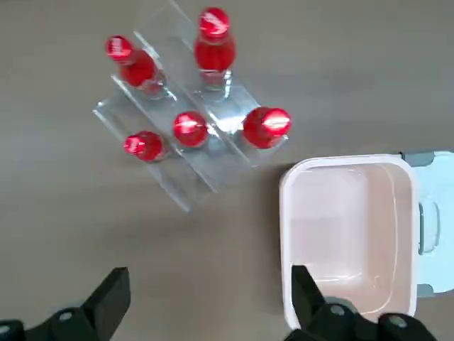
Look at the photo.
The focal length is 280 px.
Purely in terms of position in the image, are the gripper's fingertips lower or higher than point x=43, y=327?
higher
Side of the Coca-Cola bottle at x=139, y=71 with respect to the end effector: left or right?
left
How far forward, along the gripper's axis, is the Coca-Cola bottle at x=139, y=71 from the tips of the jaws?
226 mm
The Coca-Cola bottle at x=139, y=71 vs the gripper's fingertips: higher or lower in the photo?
higher
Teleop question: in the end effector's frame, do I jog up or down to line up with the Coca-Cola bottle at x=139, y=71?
up
